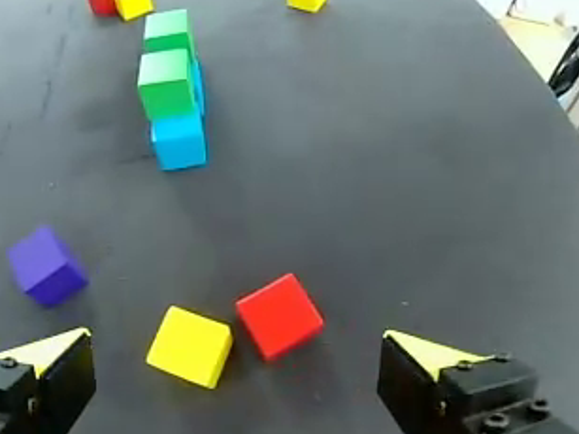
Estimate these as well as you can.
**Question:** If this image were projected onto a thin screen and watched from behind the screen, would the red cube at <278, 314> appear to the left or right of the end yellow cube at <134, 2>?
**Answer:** left

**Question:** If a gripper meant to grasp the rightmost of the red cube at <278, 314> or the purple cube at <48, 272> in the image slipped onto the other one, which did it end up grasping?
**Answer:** the purple cube

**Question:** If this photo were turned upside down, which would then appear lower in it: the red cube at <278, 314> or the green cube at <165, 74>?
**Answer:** the green cube

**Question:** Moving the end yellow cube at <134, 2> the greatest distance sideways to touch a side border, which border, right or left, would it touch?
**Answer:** right

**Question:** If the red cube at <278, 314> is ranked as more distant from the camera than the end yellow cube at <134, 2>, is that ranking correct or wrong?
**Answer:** wrong

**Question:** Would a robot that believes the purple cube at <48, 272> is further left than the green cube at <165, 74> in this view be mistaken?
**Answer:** no

